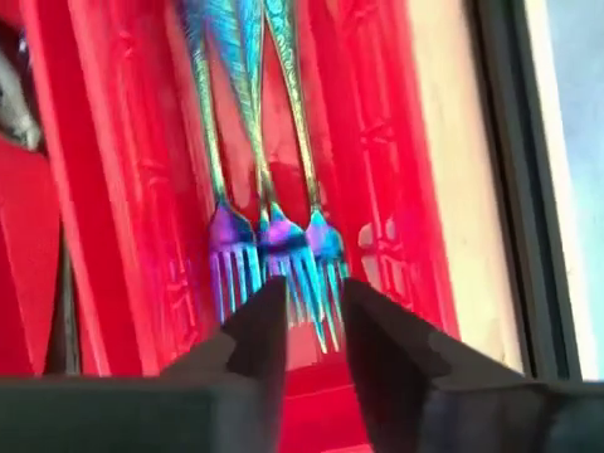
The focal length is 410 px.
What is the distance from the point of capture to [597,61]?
242mm

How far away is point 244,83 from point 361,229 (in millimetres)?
95

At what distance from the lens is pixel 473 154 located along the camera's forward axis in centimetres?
23.3

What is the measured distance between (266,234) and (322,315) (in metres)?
0.055

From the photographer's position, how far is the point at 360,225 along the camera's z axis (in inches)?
8.04

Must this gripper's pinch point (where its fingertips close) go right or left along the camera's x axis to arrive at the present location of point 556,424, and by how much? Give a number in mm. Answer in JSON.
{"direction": "right", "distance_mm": 19}

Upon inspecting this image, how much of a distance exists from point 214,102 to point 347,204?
0.086 m

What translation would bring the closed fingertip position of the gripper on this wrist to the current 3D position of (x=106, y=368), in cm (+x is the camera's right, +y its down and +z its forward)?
(-6.2, 2.5, 0.9)

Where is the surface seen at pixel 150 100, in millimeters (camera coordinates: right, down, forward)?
(-61, -51, 161)

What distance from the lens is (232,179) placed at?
0.213 meters

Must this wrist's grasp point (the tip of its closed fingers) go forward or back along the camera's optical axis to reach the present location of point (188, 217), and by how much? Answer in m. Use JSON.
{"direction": "forward", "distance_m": 0.075}

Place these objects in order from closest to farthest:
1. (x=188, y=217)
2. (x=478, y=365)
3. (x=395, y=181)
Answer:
(x=478, y=365), (x=395, y=181), (x=188, y=217)

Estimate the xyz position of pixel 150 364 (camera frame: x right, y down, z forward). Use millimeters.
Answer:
(-47, 43, 125)

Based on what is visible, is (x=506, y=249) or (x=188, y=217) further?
(x=506, y=249)

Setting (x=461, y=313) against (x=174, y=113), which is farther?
(x=461, y=313)

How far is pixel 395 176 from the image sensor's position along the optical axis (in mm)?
149

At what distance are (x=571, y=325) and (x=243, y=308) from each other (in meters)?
0.228

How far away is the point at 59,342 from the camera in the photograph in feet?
0.706

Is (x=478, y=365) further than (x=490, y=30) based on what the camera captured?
No

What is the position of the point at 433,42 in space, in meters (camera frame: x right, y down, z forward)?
(0.072, -0.101, 0.227)

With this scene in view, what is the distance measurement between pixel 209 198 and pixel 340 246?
0.073 metres

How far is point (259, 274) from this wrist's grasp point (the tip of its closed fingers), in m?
0.105

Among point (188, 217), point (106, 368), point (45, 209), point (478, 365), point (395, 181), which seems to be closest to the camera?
point (478, 365)

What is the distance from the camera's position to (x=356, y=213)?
0.675ft

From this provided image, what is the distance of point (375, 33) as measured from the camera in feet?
0.455

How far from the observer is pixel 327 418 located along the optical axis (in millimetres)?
211

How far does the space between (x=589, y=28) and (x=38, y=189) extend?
32.2cm
